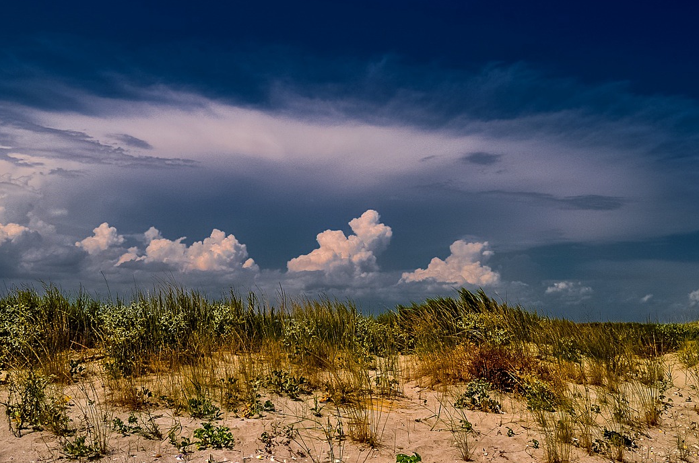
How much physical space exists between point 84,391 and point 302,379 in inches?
127

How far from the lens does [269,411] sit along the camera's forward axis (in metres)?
7.77

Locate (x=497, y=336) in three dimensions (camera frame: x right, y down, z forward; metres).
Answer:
(3.09, 2.19, 11.86)

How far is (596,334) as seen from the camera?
12965mm

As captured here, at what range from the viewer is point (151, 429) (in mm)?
6906

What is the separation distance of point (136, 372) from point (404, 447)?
15.2ft

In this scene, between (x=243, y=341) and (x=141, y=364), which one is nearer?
(x=141, y=364)

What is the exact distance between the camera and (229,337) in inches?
448

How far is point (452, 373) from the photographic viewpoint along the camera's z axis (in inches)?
387

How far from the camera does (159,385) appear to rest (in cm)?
841

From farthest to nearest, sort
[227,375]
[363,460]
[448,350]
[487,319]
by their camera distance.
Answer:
1. [487,319]
2. [448,350]
3. [227,375]
4. [363,460]

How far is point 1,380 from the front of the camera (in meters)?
8.77

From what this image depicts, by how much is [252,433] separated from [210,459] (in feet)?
2.61

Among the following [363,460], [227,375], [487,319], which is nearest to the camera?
[363,460]

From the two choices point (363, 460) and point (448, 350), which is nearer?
point (363, 460)

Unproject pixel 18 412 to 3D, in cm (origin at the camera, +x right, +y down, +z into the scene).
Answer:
(-418, 228, 712)

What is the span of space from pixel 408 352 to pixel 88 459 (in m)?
7.20

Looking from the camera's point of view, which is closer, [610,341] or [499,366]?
[499,366]

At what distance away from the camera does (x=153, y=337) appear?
33.9 ft

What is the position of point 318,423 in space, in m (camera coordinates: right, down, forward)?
(-0.41, 2.48, 7.32)

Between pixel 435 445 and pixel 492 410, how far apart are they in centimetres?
162

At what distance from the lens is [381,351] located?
37.5 feet

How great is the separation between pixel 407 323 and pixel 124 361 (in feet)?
22.3
